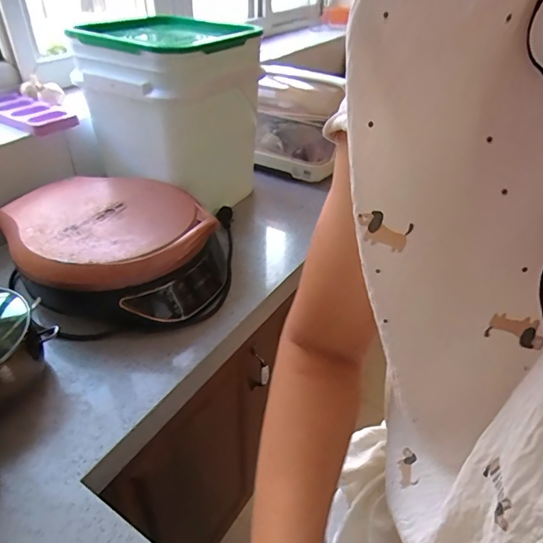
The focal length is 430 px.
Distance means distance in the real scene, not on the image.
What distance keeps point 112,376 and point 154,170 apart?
2.067 ft

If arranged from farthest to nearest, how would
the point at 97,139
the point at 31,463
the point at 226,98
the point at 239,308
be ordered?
the point at 97,139
the point at 226,98
the point at 239,308
the point at 31,463

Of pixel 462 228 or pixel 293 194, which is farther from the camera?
pixel 293 194

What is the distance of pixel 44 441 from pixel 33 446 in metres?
0.014

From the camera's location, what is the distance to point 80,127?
0.914m

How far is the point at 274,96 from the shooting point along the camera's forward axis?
1275mm

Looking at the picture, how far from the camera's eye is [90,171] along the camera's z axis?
1.019 meters

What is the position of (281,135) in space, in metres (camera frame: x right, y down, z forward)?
(0.026, -0.372, 1.196)

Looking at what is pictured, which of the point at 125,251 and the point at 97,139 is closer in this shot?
the point at 125,251

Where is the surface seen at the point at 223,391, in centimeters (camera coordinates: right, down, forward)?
(-9.5, 23.5, 84.0)

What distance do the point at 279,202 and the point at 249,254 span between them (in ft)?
0.789

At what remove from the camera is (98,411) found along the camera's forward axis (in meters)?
0.588

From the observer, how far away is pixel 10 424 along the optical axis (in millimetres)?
566

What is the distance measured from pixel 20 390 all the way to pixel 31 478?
122mm

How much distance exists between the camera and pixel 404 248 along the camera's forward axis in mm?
218

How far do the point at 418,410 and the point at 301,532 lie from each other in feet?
0.380

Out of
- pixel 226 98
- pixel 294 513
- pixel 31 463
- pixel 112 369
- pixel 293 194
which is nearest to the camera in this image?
pixel 294 513

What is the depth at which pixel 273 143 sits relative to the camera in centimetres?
118.5

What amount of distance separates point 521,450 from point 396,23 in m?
0.187

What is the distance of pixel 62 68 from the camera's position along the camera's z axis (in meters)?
1.068

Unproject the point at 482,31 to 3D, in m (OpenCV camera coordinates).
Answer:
(0.083, -0.095, 0.173)

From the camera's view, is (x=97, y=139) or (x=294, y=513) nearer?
(x=294, y=513)

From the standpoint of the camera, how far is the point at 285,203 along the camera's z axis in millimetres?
1075
